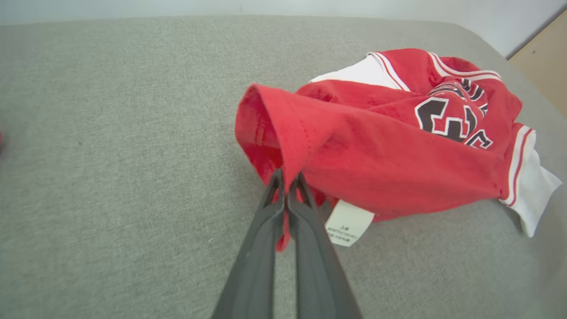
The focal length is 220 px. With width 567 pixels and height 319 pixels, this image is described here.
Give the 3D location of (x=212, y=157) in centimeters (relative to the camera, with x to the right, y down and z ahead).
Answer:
(-5.5, 0.3, 17.1)

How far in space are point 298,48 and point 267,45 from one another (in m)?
0.040

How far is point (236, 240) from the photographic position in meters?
0.147

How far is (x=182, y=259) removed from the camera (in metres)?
0.135

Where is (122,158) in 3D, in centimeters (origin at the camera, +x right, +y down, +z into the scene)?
(-11.7, 0.4, 15.6)

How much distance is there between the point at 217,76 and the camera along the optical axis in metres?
0.216

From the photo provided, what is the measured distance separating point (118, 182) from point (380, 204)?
0.577 feet

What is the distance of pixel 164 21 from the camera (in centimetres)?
25.5

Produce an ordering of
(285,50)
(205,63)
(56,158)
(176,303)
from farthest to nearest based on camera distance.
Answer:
(285,50) > (205,63) > (56,158) > (176,303)

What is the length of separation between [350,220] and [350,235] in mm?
13

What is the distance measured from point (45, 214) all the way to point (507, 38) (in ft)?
4.726

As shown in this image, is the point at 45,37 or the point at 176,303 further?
the point at 45,37

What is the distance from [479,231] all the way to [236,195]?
0.237m

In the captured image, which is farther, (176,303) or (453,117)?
(453,117)

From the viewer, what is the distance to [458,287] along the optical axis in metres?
0.177

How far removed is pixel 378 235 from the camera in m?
0.174

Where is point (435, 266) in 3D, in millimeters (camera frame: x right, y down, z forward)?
(130, 96, 178)

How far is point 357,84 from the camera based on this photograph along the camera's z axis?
0.721 feet

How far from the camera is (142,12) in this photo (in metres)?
0.373

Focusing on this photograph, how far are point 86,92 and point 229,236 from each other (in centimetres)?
17.2

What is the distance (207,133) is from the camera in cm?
18.0

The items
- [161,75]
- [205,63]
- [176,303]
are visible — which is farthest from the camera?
[205,63]

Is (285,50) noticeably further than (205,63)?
Yes
